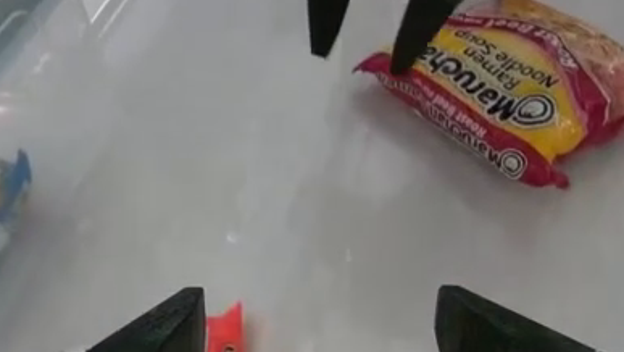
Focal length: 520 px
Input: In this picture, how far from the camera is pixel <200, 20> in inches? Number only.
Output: 16.3
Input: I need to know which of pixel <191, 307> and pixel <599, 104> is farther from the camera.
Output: pixel <599, 104>
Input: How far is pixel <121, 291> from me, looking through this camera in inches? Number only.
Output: 10.6
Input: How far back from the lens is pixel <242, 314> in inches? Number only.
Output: 10.1
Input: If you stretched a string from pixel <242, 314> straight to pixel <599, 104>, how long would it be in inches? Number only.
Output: 8.1
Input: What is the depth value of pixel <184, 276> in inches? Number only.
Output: 10.7
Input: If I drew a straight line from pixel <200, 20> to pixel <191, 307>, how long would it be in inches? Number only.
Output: 14.2
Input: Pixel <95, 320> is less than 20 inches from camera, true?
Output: yep
